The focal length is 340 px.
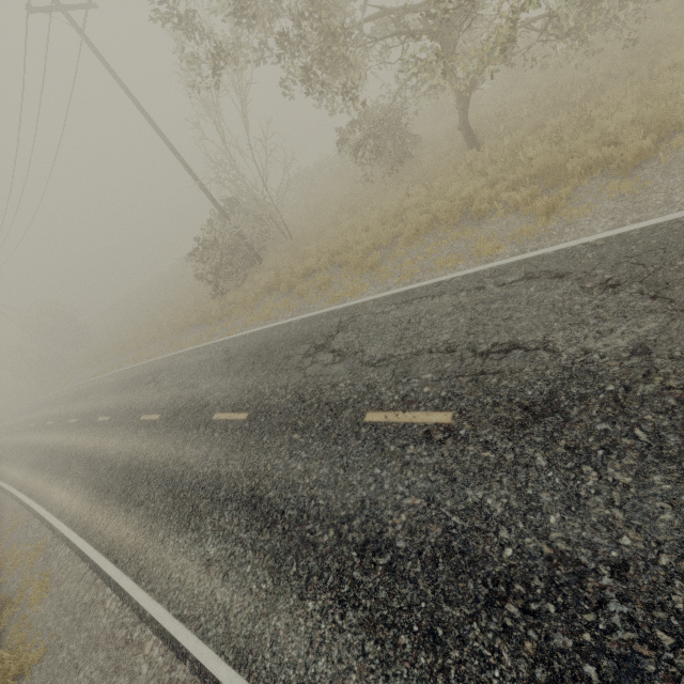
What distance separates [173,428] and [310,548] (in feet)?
22.6

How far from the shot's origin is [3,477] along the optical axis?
1856 cm

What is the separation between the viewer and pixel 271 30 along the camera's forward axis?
30.7ft

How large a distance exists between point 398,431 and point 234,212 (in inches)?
678

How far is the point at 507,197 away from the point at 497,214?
0.42 metres

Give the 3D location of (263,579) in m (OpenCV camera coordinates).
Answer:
(-1.10, 3.32, 4.78)

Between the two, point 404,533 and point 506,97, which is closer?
point 404,533

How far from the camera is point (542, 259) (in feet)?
20.0

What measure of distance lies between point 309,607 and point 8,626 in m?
9.34

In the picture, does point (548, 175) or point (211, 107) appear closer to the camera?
point (548, 175)

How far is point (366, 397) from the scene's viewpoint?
6074 mm

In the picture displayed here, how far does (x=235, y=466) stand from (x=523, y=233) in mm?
7614

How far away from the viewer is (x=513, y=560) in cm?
329

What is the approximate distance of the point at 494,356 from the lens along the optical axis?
5082 mm

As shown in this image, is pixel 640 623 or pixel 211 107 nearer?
pixel 640 623

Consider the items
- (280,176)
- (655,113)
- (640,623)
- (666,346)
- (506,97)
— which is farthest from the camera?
(280,176)

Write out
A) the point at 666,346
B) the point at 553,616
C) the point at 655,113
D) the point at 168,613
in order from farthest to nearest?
the point at 655,113, the point at 168,613, the point at 666,346, the point at 553,616

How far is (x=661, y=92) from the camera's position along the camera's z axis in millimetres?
7344

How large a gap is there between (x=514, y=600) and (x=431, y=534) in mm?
965

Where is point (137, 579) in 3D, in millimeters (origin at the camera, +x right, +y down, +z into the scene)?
(-3831, 4452, 6402)

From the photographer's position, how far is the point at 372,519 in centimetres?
441
